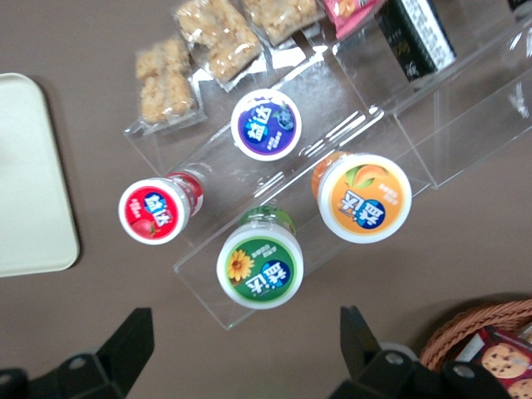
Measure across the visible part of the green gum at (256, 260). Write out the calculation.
Real size: about 5.6 cm
Edges: (217, 274), (299, 246)
Size in the image = sqrt((299 - 217)^2 + (274 - 246)^2) = 87 px
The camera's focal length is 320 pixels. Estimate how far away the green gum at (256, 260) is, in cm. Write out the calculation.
Depth = focal length * real size / size in the image = 320 * 5.6 / 87 = 20.6 cm
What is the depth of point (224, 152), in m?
0.42
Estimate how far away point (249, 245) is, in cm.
20.1
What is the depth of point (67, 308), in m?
0.47
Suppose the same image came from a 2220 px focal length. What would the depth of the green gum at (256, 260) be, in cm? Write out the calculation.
Depth = focal length * real size / size in the image = 2220 * 5.6 / 87 = 142.9 cm
